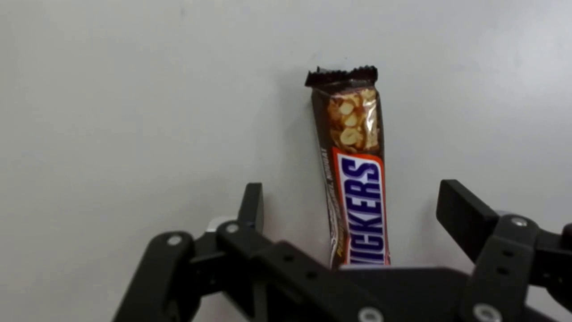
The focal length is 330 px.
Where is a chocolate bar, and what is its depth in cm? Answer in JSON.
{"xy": [346, 105], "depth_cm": 14.5}
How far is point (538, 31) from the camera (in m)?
0.17
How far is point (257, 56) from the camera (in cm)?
15.6
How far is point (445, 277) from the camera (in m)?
0.09
